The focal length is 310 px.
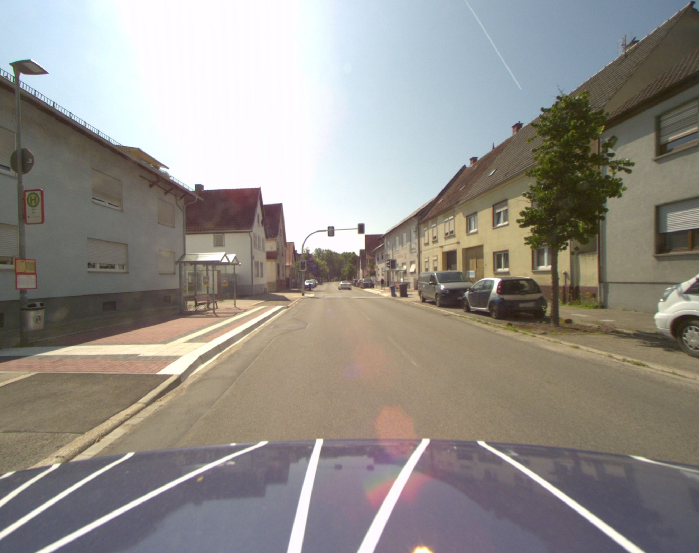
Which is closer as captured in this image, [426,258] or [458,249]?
[458,249]

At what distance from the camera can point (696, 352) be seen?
6054 mm

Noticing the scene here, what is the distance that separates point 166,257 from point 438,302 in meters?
15.0

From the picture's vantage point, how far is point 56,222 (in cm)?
970

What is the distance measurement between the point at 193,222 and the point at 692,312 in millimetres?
30884

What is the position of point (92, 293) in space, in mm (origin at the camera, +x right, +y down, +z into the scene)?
(-9939, 644, 11237)

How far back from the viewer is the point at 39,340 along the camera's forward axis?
7.63m

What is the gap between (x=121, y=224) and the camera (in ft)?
42.7

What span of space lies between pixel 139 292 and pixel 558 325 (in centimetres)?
1659

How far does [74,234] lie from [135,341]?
6038 millimetres

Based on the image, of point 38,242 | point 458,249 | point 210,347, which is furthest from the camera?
point 458,249

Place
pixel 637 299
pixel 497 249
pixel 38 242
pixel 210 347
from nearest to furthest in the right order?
pixel 210 347
pixel 38 242
pixel 637 299
pixel 497 249

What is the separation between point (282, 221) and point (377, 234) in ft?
119

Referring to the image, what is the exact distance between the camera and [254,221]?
27897 millimetres

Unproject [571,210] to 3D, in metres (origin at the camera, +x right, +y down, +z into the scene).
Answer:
(6.09, -1.82, 9.44)

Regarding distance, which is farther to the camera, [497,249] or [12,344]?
[497,249]

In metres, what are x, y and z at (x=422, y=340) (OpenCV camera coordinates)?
(1.92, 1.73, 8.75)

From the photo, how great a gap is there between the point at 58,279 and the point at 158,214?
7.18 meters

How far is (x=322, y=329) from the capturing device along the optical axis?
34.5 feet

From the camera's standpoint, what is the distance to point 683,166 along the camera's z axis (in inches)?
419

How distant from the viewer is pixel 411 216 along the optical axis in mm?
43361

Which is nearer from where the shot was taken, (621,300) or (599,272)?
(621,300)

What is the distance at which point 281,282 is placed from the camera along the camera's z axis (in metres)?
43.5
